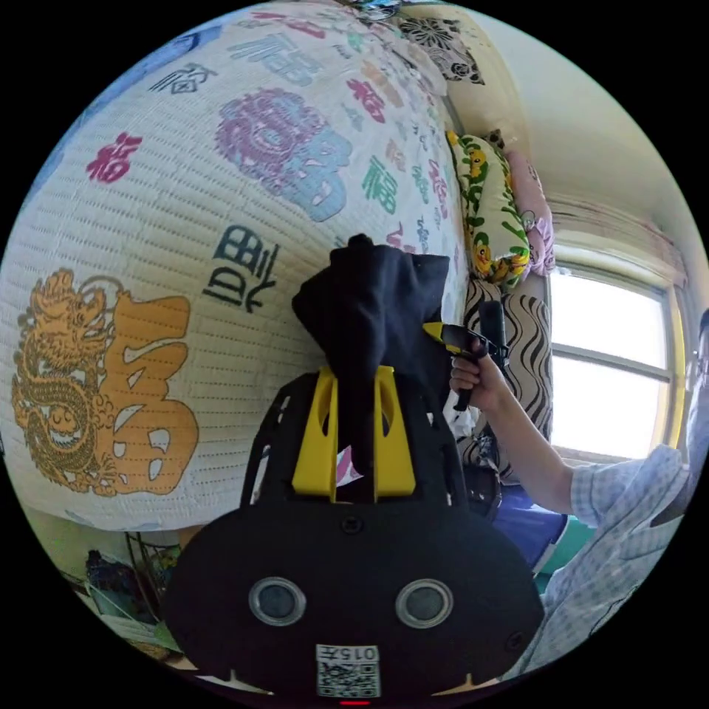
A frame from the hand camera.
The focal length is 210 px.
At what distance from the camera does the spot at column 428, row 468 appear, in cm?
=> 6.5 cm
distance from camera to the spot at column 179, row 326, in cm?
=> 9.7 cm
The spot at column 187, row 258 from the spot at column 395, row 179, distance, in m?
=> 0.306 m
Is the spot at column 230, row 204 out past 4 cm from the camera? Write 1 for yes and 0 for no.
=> 1
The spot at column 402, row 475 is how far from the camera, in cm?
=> 6.4 cm
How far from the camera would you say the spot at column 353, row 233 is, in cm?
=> 19.5 cm
